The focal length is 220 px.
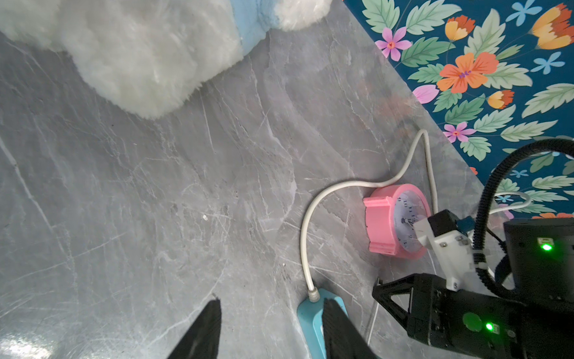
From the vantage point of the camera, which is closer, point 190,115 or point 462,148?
point 190,115

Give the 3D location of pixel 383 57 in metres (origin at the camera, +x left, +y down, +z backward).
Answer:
(-0.179, -0.211, -0.424)

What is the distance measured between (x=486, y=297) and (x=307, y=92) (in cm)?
28.9

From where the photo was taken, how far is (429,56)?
0.411 metres

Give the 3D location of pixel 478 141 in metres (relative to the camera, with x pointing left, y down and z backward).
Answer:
(-0.411, -0.075, -0.494)

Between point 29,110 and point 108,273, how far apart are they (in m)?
0.138

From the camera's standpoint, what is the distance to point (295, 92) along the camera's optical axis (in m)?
0.305

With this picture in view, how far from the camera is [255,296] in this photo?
0.772ft

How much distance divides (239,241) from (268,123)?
13.8 cm

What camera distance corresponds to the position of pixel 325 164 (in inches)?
12.34

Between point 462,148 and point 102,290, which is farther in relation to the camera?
point 462,148

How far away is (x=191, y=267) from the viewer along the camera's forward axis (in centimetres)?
20.7

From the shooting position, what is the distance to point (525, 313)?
18.6cm

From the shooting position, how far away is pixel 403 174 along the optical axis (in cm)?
40.4

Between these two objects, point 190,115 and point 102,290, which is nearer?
point 102,290

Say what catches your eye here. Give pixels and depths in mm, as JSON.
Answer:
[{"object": "plush bear", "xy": [143, 57], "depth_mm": 121}]

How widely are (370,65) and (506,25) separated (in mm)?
184

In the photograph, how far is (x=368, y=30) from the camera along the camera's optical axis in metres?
0.417
